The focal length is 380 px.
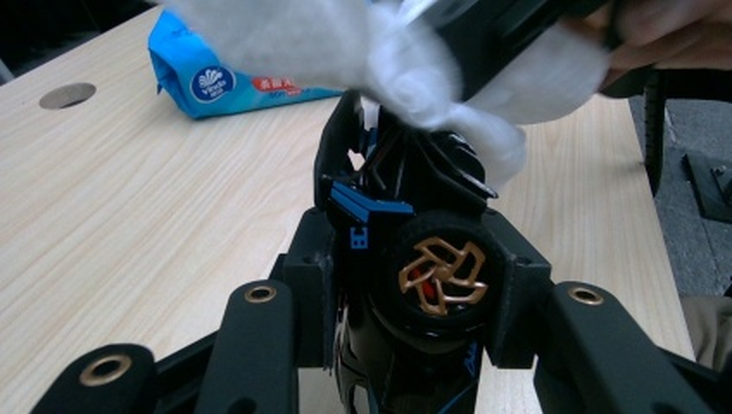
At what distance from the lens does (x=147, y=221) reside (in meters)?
0.25

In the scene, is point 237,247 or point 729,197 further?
point 729,197

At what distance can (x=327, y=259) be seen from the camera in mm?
75

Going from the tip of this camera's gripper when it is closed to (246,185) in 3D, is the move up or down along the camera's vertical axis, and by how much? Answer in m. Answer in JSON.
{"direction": "up", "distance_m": 0.023}

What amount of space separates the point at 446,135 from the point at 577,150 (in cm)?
25.6

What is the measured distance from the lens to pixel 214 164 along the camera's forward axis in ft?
0.95

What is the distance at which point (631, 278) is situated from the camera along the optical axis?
0.21 m

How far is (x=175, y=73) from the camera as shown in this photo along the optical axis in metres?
0.29

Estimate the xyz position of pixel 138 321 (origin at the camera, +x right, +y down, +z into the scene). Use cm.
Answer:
(-12.4, 6.2, 20.3)

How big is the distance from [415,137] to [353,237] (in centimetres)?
2.6

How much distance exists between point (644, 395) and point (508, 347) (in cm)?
2.9

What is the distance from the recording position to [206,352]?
2.59 inches

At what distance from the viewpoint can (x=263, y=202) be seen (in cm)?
26.1

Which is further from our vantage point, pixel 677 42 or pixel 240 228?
pixel 240 228

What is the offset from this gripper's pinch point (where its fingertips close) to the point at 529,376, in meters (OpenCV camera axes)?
(0.069, 0.074, 0.066)

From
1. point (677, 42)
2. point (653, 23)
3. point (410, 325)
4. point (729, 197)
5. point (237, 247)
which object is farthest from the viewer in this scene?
point (729, 197)

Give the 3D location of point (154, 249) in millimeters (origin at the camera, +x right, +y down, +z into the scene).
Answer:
(-134, 27, 236)

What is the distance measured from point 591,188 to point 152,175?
1.056 feet

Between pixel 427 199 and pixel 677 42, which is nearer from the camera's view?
pixel 427 199

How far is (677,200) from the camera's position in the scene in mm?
1204

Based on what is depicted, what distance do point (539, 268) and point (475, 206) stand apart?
19mm

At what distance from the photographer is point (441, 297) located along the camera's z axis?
0.08m

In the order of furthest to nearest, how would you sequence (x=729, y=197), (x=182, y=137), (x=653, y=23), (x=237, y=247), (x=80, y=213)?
(x=729, y=197), (x=182, y=137), (x=80, y=213), (x=237, y=247), (x=653, y=23)

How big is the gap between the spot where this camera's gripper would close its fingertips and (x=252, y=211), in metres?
0.17

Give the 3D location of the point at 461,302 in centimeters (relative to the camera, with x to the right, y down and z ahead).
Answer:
(2.0, 2.0, 7.8)

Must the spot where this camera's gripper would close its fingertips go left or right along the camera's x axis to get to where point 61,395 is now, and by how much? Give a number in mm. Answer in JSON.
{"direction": "left", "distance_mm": 50}

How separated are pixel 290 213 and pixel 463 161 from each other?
187 millimetres
